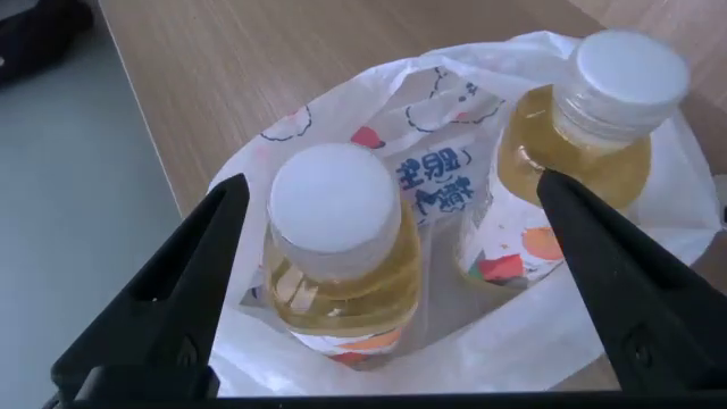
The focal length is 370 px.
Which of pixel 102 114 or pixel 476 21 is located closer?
pixel 476 21

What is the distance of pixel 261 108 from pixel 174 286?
0.955 ft

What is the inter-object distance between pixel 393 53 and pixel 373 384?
1.033 feet

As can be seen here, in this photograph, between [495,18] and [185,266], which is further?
[495,18]

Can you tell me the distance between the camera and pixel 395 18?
1.351 feet

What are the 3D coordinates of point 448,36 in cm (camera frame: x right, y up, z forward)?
(9.2, 17.6, 39.7)

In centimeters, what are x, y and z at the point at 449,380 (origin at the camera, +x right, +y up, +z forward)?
(4.7, -9.7, 20.0)

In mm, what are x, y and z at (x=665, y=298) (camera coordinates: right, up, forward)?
(59, -19, 72)

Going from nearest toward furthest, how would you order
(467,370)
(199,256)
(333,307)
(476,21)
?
1. (199,256)
2. (333,307)
3. (467,370)
4. (476,21)

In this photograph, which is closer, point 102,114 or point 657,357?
point 657,357

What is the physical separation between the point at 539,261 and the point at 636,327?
136 millimetres

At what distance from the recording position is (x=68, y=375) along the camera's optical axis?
0.200ft

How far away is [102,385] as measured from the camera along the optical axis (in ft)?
0.19

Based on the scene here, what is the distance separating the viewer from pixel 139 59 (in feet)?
1.25

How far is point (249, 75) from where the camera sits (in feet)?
1.21

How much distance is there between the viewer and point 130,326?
0.07 m

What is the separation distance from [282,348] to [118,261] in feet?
3.31

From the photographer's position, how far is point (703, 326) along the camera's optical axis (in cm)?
6.6

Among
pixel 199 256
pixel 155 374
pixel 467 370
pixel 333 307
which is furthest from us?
pixel 467 370

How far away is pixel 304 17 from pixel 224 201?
14.59 inches

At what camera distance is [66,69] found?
1.34 meters

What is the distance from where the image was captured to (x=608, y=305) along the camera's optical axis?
0.09 m

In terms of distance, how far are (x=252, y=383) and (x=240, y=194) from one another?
11.6cm
